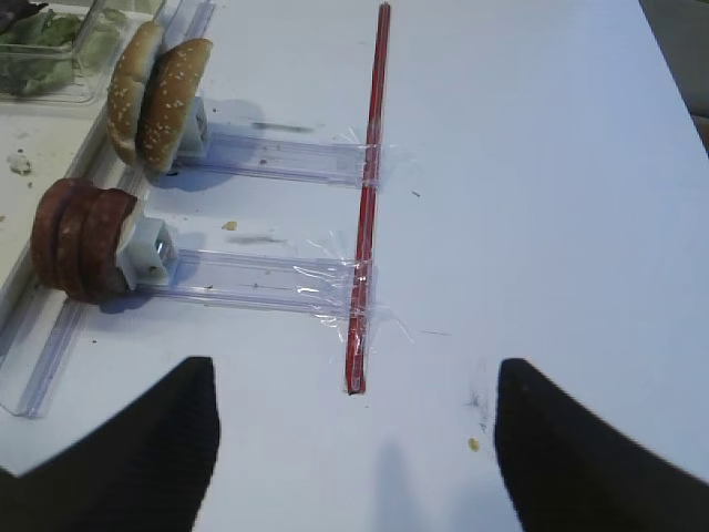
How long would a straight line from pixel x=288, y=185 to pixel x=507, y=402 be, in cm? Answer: 29.9 centimetres
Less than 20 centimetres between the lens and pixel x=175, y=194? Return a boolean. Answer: false
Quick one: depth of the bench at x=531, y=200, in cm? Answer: 39.5 centimetres
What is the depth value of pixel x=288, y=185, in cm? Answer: 38.7 centimetres
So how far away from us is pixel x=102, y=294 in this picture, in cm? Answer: 29.8 centimetres
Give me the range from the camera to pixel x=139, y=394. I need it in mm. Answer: 291 millimetres
